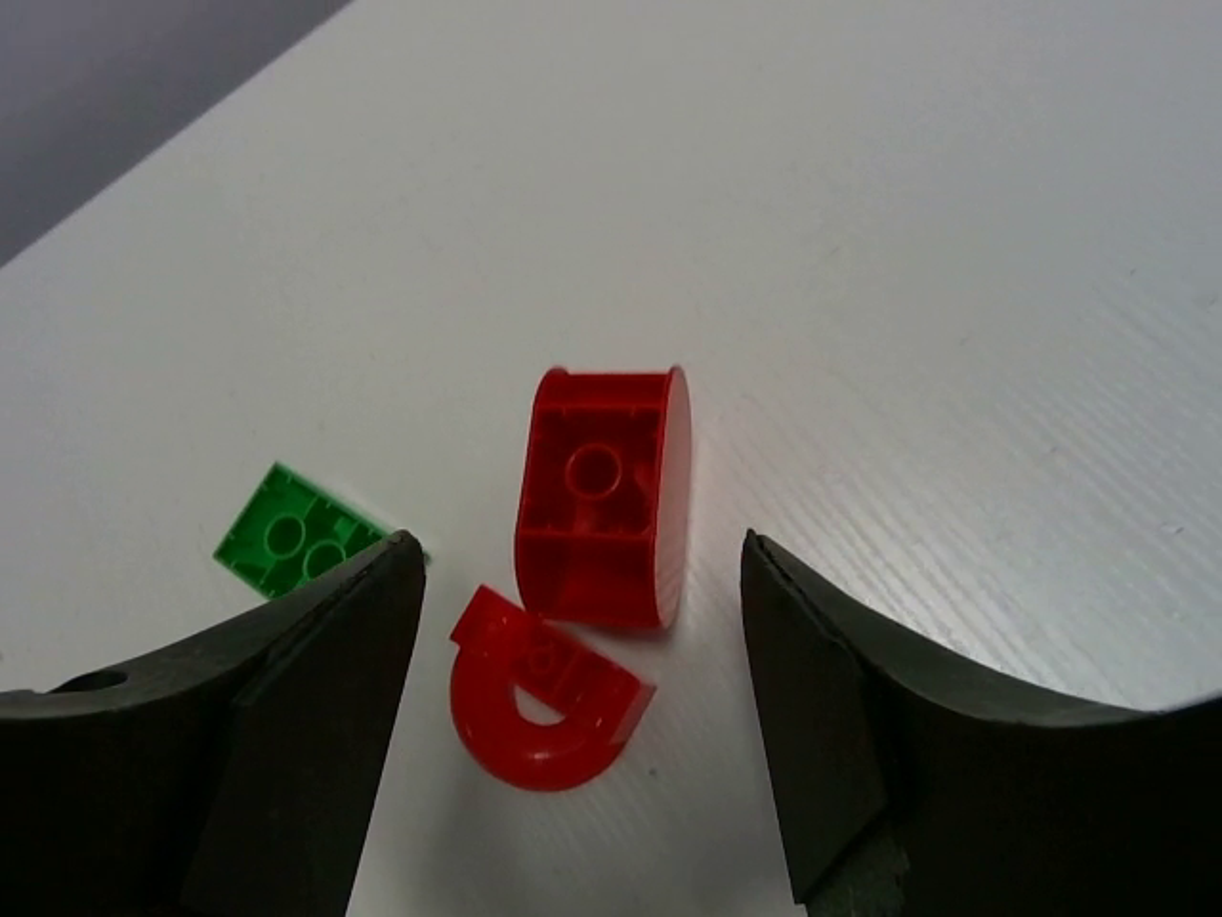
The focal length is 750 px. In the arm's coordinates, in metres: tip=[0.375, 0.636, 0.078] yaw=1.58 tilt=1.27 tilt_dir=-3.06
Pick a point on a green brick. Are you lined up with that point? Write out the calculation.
Green brick: at (294, 530)
Where the gripper would land if lowered vertically: (593, 565)
Error right in the image ≈ -0.090 m
Error up in the image ≈ 0.019 m
Image right, in the arm's axes = (cos(yaw), sin(yaw)) = (cos(1.58), sin(1.58)) = (-0.009, 1.000)
Image up, in the arm's axes = (-sin(yaw), cos(yaw)) = (-1.000, -0.009)
Move = error right × image right + error up × image up = -0.090 × (-0.009, 1.000) + 0.019 × (-1.000, -0.009) = (-0.018, -0.090) m
Goal = tip + move = (0.375, 0.636) + (-0.018, -0.090) = (0.357, 0.546) m
Length of the move = √((-0.018)² + (-0.090)²) = 0.092 m
Lined up (within 0.02 m)? 0.092 ≥ 0.02, so no
